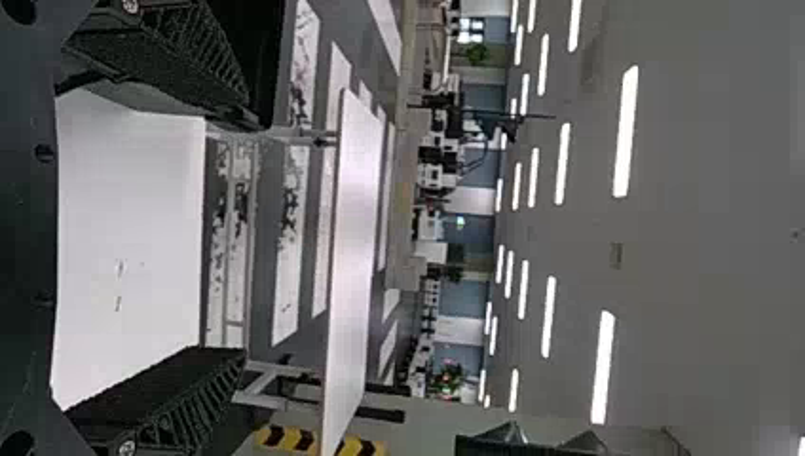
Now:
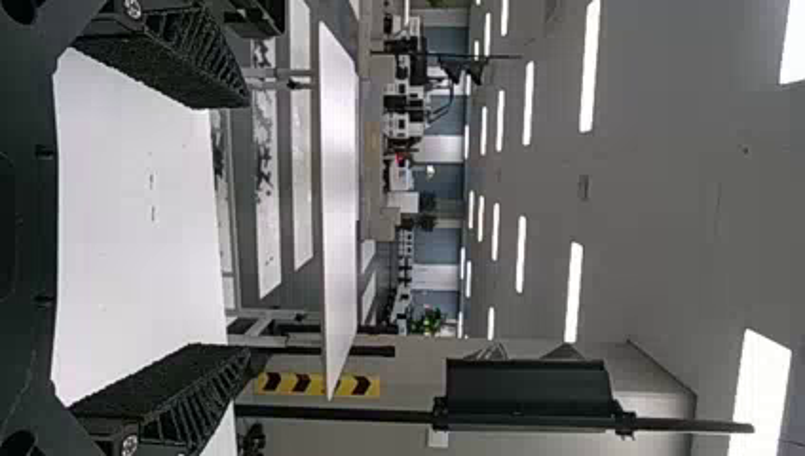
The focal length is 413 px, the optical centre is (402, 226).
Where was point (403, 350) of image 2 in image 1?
[414, 416]
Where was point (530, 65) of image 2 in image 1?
[566, 126]
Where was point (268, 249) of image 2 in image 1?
[286, 296]
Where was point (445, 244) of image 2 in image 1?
[471, 296]
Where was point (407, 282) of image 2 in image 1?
[429, 333]
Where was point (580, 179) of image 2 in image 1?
[612, 245]
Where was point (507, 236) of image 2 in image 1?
[535, 296]
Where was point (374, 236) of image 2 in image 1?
[398, 285]
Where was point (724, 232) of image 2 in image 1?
[773, 321]
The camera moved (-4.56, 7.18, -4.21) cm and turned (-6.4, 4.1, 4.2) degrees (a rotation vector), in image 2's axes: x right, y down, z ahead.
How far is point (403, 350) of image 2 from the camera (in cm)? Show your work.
Match in image 1: (414, 416)
Lens distortion: small
Without the rotation = (414, 416) rotated by (6.4, -4.1, -4.2) degrees = (396, 362)
Shift in y = 362 - 350 = 12 px
Pixels from centre = 362 - 226 = 136 px
Depth = (focal length * move down - pixels from centre * move ahead) / shift = (413 * 7.18 - 136 * (-4.21)) / 12 = (2965.34 - (-572.56)) / 12 = 3537.9 / 12 = 294.8 cm
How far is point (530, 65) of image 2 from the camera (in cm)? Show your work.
Match in image 1: (566, 126)
Lens distortion: small
Without the rotation = (566, 126) rotated by (6.4, -4.1, -4.2) degrees = (528, 68)
Shift in y = 68 - 65 = 3 px, too small to triangulate
Estimated depth: about 648.5 cm
